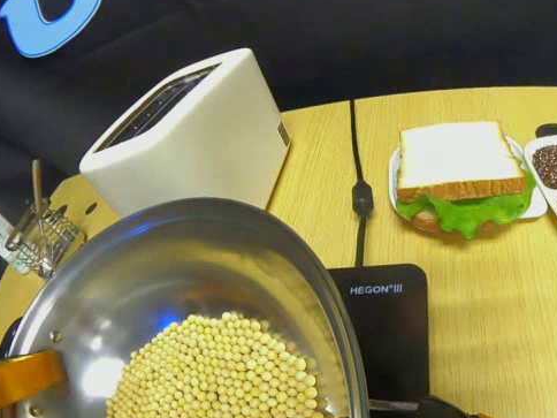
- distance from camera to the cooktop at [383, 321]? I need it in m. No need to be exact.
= 0.20
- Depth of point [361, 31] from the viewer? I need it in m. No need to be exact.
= 0.56
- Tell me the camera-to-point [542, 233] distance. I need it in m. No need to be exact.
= 0.24
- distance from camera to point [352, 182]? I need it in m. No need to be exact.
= 0.39
